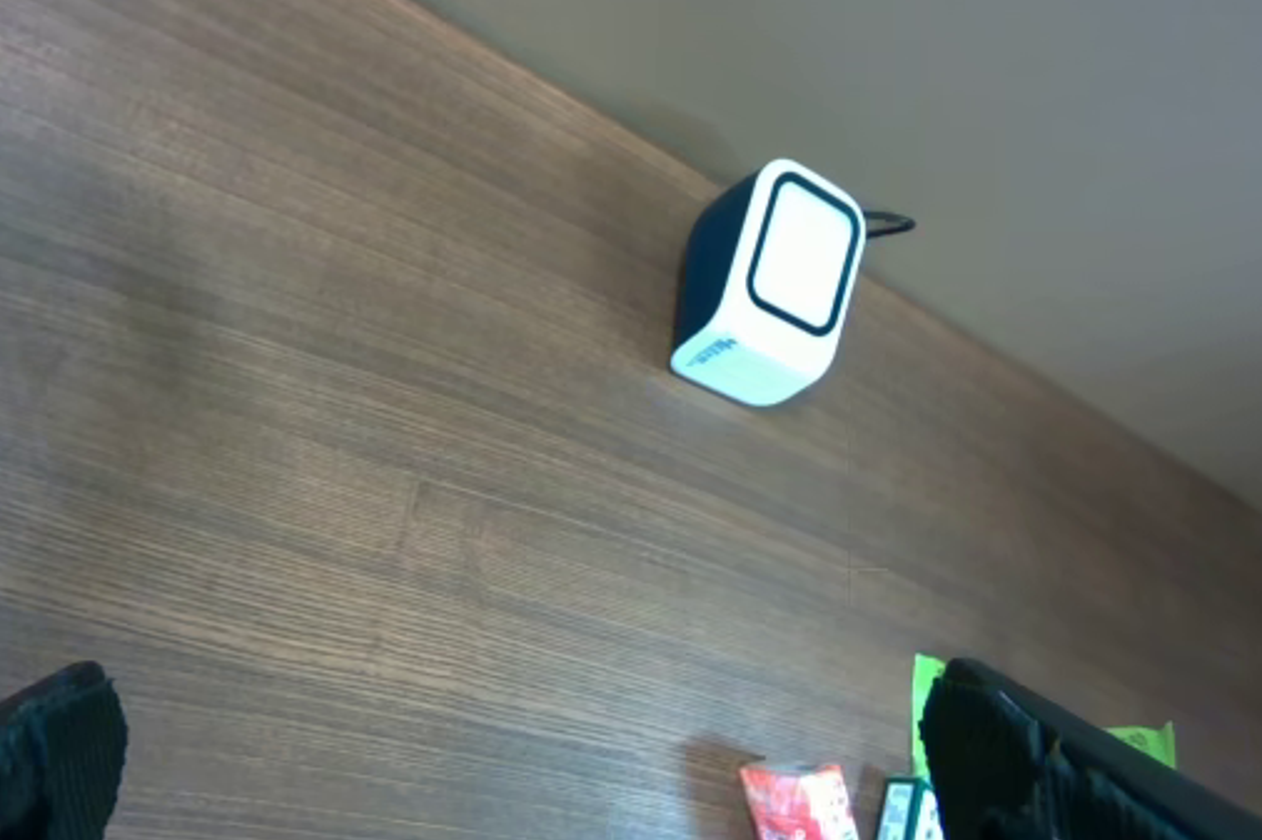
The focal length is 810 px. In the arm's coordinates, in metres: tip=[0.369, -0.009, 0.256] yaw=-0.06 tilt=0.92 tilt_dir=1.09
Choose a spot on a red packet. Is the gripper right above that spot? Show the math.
Red packet: pixel (801, 811)
Going straight down, the gripper lands at: (194, 708)
Error right in the picture ≈ 0.285 m
Error up in the picture ≈ -0.044 m
Picture right, in the arm's axes = (cos(yaw), sin(yaw)) = (cos(-0.06), sin(-0.06)) = (0.998, -0.060)
Picture up, in the arm's axes = (-sin(yaw), cos(yaw)) = (0.060, 0.998)
Move = error right × picture right + error up × picture up = 0.285 × (0.998, -0.060) + (-0.044) × (0.060, 0.998) = (0.282, -0.061) m
Target = tip + move = (0.369, -0.009) + (0.282, -0.061) = (0.651, -0.070) m
Distance to move = √(0.282² + (-0.061)²) = 0.289 m
Lined up (within 0.02 m)? 0.289 ≥ 0.02, so no
